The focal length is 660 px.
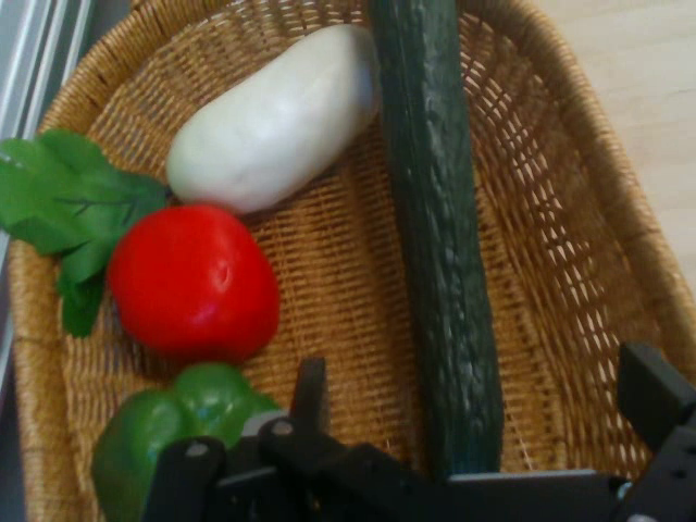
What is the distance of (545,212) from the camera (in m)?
0.31

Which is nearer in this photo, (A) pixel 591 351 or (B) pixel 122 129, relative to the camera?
(A) pixel 591 351

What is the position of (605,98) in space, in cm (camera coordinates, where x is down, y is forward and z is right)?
(-8.5, 35.0, 13.5)

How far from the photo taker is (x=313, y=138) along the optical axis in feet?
1.05

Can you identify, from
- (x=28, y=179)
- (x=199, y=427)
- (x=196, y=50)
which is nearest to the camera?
(x=199, y=427)

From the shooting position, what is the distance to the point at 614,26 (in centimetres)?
36.1

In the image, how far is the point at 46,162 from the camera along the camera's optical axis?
1.022ft

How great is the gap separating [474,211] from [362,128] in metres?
0.10

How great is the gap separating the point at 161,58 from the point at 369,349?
0.619ft

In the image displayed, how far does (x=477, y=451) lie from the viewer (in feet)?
0.83

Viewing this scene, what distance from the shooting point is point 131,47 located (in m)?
0.34

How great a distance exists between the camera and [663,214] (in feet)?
1.07

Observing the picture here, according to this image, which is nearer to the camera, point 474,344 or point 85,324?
point 474,344

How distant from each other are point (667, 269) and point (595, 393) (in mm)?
70

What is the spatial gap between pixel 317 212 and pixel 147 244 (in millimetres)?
98

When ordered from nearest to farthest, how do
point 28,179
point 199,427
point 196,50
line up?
point 199,427 < point 28,179 < point 196,50

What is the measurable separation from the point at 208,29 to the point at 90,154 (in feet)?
0.30

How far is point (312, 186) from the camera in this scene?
1.179ft

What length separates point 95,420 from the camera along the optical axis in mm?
295

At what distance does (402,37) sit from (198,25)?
139 millimetres

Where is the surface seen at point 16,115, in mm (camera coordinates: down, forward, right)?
(-85, 391, -196)

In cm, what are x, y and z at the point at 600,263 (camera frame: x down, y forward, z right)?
(0.1, 27.6, 10.5)
